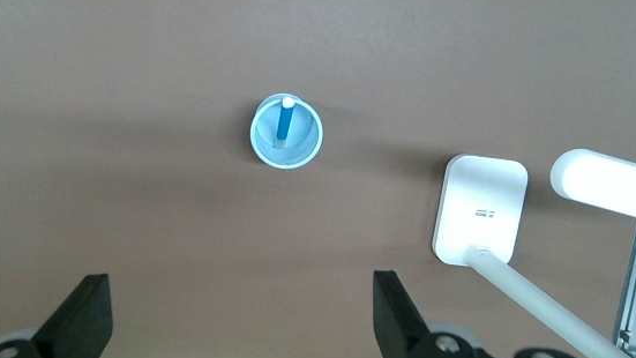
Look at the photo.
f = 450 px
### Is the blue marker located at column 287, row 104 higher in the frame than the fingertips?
Yes.

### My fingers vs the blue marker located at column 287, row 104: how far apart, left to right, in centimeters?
3.5 cm to the right.

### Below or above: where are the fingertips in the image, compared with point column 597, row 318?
The fingertips appear above point column 597, row 318 in the image.

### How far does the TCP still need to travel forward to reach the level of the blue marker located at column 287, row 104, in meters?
The blue marker located at column 287, row 104 is 0.396 m ahead.

